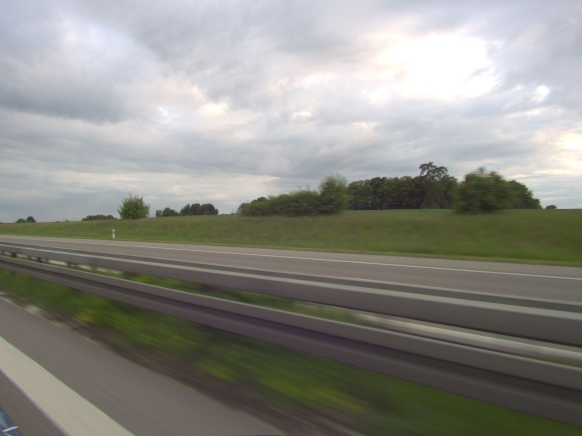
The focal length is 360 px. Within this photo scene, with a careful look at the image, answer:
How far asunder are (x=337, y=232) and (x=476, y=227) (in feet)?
29.4

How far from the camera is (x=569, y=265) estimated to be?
46.2 ft

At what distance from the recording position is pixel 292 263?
15.6m

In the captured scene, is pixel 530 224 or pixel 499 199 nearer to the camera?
pixel 530 224

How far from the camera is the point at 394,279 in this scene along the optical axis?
11.0 metres

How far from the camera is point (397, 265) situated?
1453cm

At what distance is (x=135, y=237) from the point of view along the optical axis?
40305mm

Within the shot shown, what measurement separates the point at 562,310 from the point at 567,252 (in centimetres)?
1703

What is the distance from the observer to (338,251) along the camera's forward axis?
20322 millimetres

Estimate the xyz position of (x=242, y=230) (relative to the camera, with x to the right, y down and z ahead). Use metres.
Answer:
(-4.49, 1.14, 33.25)

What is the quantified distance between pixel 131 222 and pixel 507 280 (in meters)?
47.1

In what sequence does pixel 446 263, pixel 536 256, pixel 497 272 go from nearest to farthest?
pixel 497 272
pixel 446 263
pixel 536 256

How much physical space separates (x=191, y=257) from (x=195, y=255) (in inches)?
29.2

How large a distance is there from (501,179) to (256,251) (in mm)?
18684

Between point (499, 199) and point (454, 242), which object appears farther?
point (499, 199)

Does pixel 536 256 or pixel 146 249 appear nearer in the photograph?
pixel 536 256

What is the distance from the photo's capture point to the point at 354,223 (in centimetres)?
2858

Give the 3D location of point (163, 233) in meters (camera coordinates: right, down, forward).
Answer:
(-13.77, 1.58, 38.48)

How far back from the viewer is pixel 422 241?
71.0ft

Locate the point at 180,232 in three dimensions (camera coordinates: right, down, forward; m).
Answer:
(-11.44, 1.47, 36.76)

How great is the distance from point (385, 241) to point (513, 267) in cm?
856

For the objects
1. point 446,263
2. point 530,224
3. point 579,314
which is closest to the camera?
point 579,314

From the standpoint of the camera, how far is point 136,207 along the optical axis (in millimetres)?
56300
